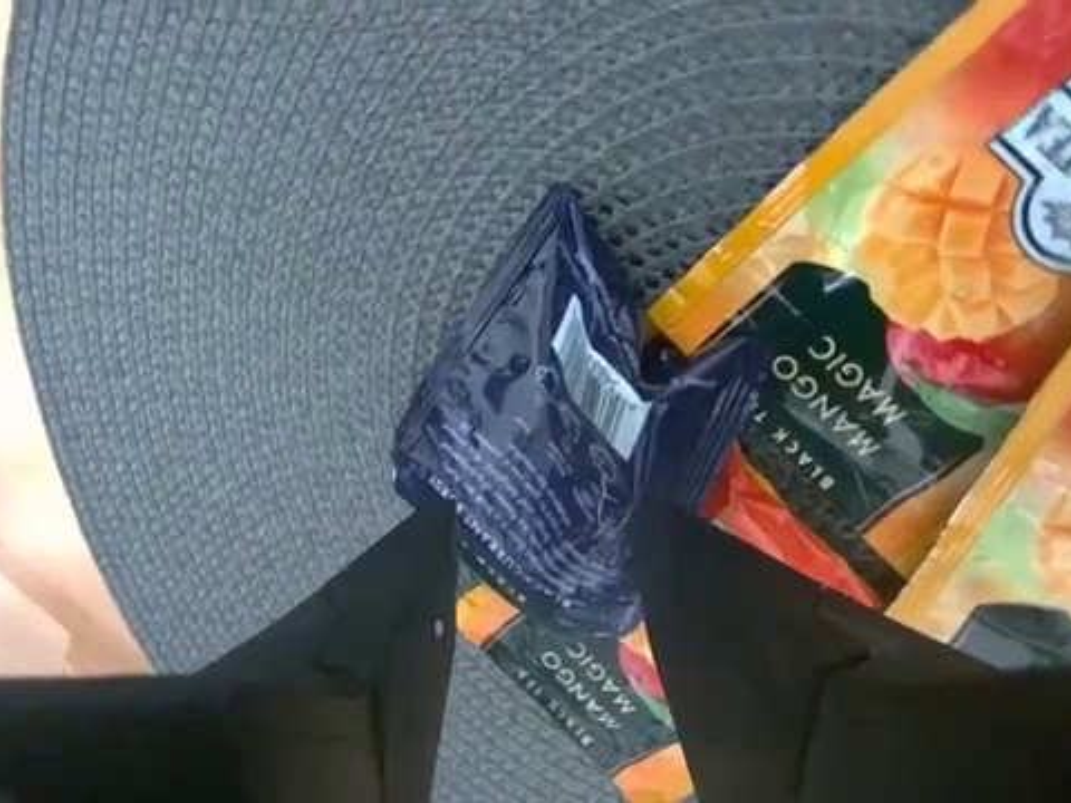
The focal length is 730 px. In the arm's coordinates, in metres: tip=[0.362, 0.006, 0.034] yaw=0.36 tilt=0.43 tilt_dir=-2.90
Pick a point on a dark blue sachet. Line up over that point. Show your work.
Dark blue sachet: pixel (547, 424)
Where the gripper would land: (588, 487)
Gap right in the picture ≈ -0.010 m
Gap up in the picture ≈ 0.007 m
Picture right, in the arm's axes = (cos(yaw), sin(yaw)) = (cos(0.36), sin(0.36)) = (0.936, 0.352)
Picture up, in the arm's axes = (-sin(yaw), cos(yaw)) = (-0.352, 0.936)
Move = gap right × picture right + gap up × picture up = -0.010 × (0.936, 0.352) + 0.007 × (-0.352, 0.936) = (-0.012, 0.003) m
Goal = tip + move = (0.362, 0.006) + (-0.012, 0.003) = (0.350, 0.009) m
Distance to move = √((-0.012)² + 0.003²) = 0.012 m
Lined up before moving (within 0.02 m)? 0.012 < 0.02, so yes
